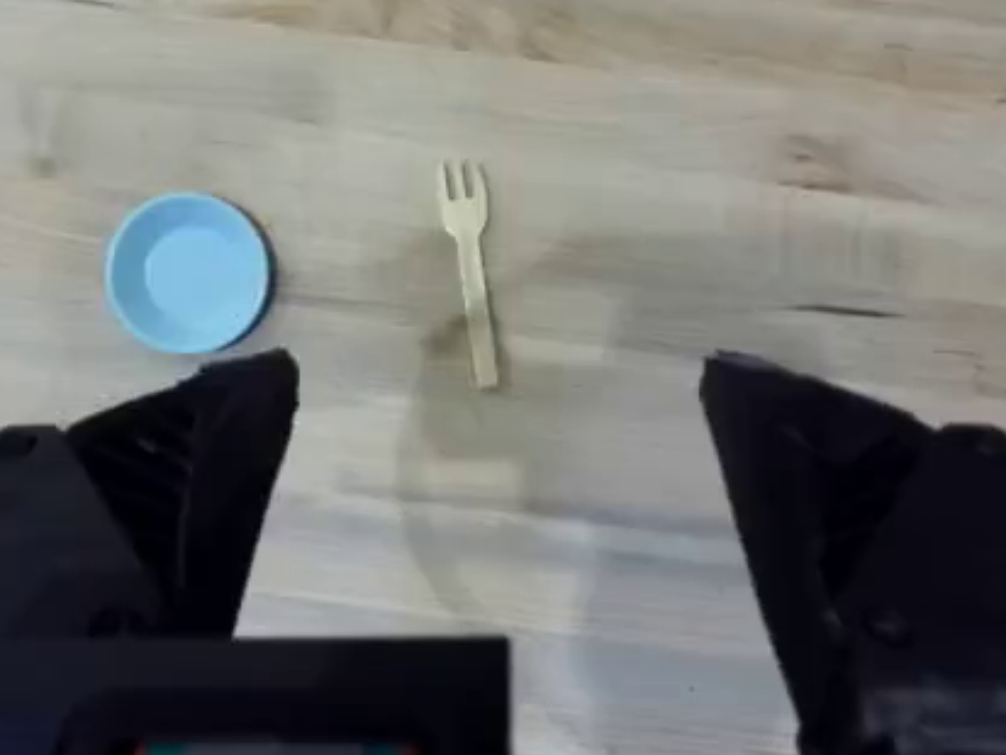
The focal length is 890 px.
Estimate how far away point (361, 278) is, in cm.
44.3
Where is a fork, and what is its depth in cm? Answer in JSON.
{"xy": [461, 179], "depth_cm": 44.0}
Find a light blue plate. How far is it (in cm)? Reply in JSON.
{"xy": [188, 266], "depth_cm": 43.7}
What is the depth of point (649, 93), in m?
0.442
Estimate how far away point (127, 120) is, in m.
0.441
